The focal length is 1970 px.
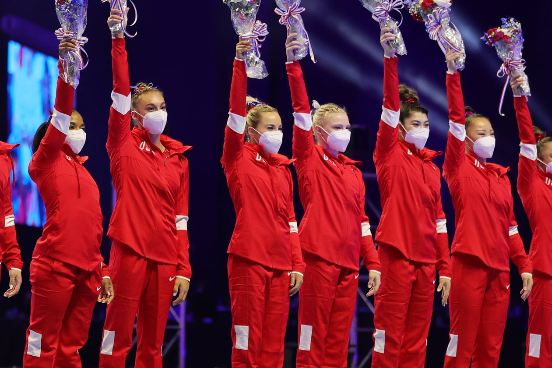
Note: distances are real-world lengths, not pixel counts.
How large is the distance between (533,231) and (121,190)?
126 inches

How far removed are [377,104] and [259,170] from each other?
45.2 ft

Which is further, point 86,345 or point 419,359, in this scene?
point 86,345

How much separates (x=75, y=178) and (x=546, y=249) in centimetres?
330

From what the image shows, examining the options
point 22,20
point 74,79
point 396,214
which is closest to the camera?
point 74,79

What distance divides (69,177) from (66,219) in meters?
0.34

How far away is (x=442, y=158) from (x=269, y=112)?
13355 millimetres

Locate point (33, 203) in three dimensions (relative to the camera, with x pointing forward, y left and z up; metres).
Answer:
(20.02, 2.48, -0.20)

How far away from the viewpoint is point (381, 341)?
10.4 meters

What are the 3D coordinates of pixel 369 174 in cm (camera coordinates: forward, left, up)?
(1832, -87, 9)

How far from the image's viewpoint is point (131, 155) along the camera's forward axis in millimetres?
9542

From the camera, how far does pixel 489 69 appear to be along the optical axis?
78.5ft

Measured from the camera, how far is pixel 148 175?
9537 millimetres

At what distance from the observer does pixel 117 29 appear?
30.4 ft

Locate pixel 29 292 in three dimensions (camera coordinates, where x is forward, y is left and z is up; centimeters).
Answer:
(2088, 263, -115)

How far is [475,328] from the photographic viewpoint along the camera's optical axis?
10.7 m

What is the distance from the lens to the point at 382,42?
10.6 meters

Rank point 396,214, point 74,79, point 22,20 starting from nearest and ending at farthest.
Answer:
point 74,79 < point 396,214 < point 22,20

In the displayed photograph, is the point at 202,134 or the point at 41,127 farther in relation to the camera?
the point at 202,134

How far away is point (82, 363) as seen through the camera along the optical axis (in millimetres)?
22150

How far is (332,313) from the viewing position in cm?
1015

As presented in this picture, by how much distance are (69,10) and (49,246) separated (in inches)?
43.0

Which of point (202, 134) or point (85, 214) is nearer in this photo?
point (85, 214)
